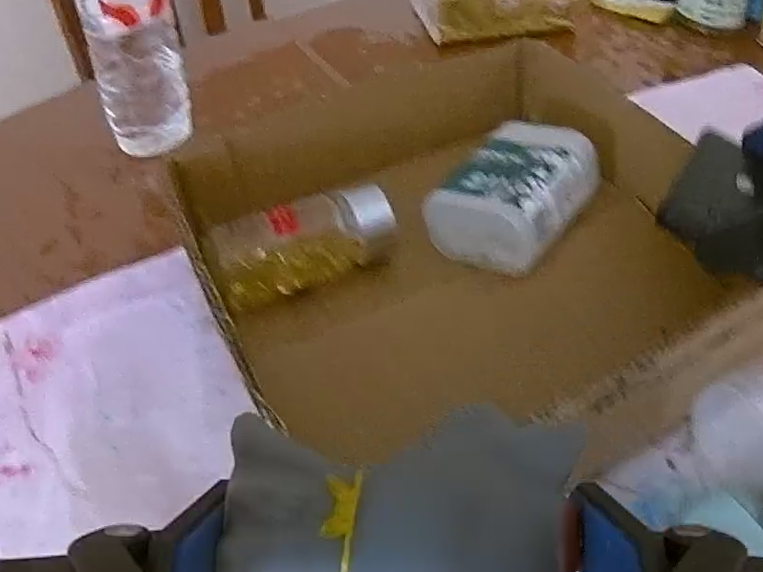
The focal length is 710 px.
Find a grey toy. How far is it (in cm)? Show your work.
Position in the image: (442, 540)
Edges: (220, 541), (561, 550)
Span in pixels = √((561 − 220)² + (550 − 541)²) = 341 px
Physical span ≈ 6.1 cm
Depth = focal length × physical span ÷ span in pixels = 710 × 6.1 ÷ 341 = 12.7 cm
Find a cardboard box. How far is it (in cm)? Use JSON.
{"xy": [617, 328], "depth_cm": 34.8}
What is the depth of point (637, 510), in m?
0.299
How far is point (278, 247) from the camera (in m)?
0.347
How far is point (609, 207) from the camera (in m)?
0.403
